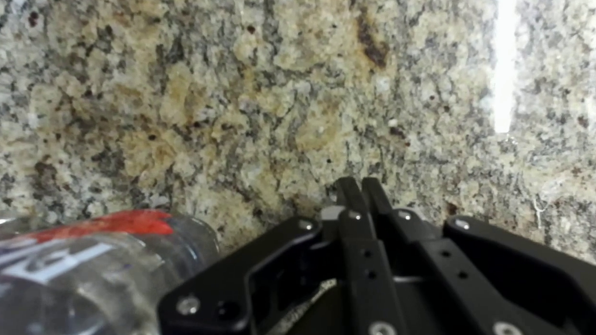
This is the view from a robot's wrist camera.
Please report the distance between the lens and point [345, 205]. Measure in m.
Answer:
I'd estimate 0.145 m.
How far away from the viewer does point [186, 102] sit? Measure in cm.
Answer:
Its depth is about 17.8 cm.
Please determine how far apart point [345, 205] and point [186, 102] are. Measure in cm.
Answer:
Approximately 9.6 cm.
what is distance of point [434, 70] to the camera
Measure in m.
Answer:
The camera is 0.193 m from point [434, 70].
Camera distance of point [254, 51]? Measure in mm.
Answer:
I'd say 182 mm.
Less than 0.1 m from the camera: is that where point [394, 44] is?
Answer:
No
